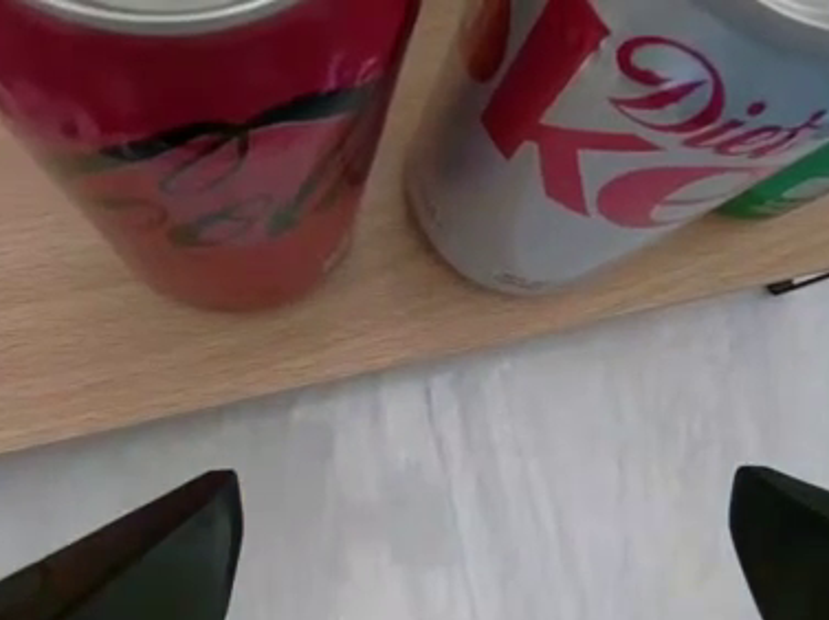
Question: If the gripper has to get away from the Diet Coke can at [643, 111], which way should it move vertically in the image, down or up?
Answer: Down.

Question: Horizontally in the photo, is the path from the Diet Coke can at [643, 111] to the red can at [192, 133] to the right or to the left?
Answer: Left.

